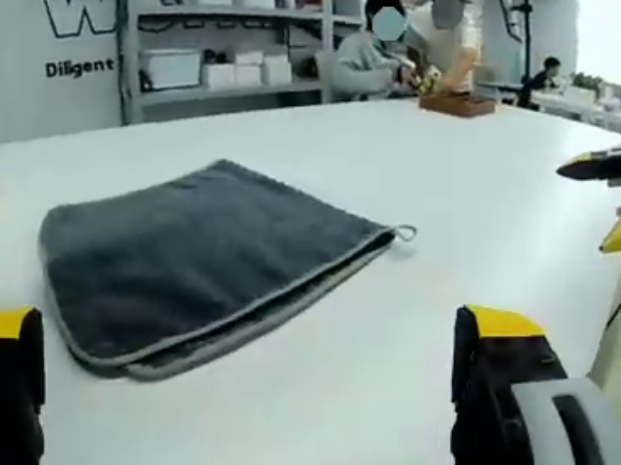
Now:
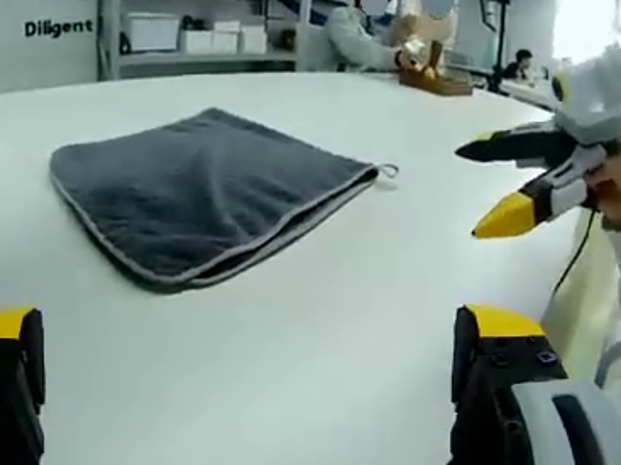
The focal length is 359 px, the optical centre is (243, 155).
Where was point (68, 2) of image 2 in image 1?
[87, 41]
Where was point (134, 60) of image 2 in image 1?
[156, 98]
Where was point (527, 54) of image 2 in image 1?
[554, 62]
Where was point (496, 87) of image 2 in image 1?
[526, 100]
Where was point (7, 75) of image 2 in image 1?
[30, 116]
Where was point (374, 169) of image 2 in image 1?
[390, 232]
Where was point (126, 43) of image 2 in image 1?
[146, 81]
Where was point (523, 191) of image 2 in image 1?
moved
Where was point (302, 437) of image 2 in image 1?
out of view
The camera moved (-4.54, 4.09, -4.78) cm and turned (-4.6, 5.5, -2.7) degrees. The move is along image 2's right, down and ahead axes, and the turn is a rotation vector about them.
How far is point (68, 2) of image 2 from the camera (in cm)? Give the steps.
In image 1: (87, 41)
Lens distortion: too large to triangulate
Depth ≈ 228.0 cm
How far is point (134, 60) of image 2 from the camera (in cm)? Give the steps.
In image 1: (156, 98)
Lens distortion: too large to triangulate
Depth ≈ 224.6 cm
